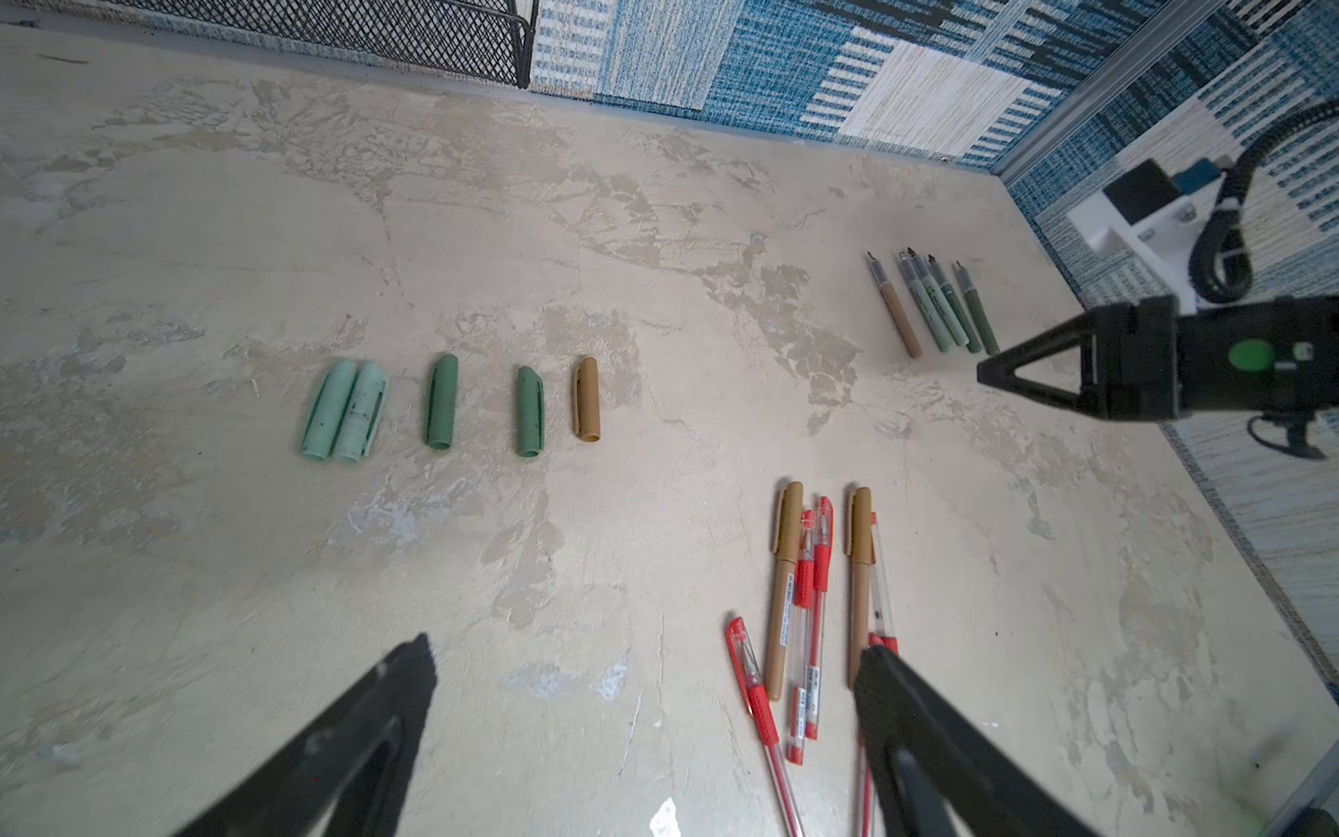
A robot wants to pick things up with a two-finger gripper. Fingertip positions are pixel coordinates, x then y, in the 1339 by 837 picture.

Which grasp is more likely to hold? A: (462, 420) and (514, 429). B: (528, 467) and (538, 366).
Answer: B

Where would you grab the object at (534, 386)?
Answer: [[528, 478], [530, 356]]

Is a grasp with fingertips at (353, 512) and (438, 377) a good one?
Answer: No

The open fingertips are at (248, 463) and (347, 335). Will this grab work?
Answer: No

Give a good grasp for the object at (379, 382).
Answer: [[344, 478], [351, 359]]

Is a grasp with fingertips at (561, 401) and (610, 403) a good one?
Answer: Yes

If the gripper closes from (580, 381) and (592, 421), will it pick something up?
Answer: No

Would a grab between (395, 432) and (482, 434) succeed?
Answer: Yes

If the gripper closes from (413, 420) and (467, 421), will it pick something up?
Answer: Yes

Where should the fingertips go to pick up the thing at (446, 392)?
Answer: [[408, 401], [474, 406]]

